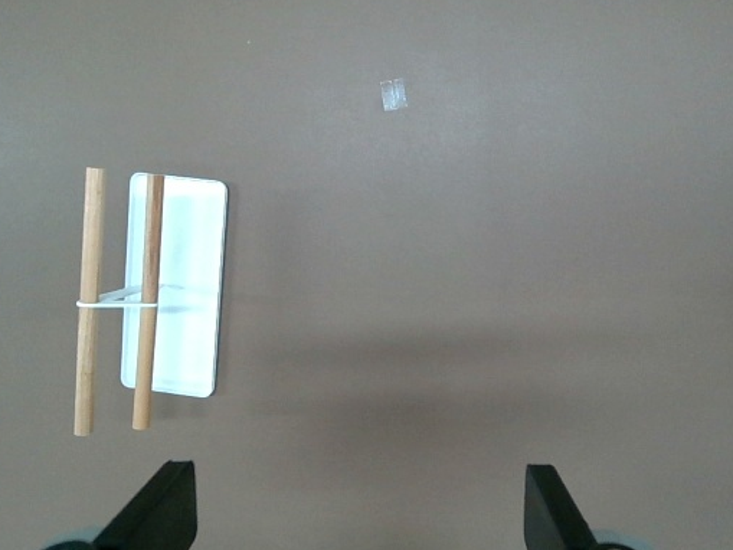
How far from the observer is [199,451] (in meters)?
0.648

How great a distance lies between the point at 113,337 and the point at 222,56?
33.3cm

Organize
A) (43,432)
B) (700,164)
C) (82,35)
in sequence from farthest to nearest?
(43,432), (82,35), (700,164)

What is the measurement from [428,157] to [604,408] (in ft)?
1.069

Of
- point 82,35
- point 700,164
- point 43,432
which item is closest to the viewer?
point 700,164

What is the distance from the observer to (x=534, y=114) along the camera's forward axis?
1.832ft

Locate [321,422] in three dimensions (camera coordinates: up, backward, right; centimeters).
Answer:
(-16.3, -62.6, -4.9)

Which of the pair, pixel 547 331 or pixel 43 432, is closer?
pixel 547 331

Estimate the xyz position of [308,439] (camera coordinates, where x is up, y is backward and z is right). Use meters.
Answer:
(-0.184, -0.630, -0.064)

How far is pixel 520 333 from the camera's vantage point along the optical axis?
58.6 cm

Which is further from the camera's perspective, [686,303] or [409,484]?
[409,484]

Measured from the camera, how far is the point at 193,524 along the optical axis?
0.508 ft

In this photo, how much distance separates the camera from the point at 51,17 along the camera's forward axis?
0.611 metres

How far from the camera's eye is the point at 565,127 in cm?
55.6

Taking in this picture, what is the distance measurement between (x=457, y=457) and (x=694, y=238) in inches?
13.43

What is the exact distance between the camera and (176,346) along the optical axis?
629 millimetres

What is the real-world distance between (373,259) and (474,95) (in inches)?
7.87

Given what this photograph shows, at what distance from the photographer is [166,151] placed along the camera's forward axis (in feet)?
2.005

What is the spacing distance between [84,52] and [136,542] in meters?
0.627

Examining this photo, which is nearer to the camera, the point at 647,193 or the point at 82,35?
the point at 647,193

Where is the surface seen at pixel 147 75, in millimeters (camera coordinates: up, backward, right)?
(214, -605, -234)

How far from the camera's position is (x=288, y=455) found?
0.635 m

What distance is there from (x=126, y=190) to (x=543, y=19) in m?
0.478
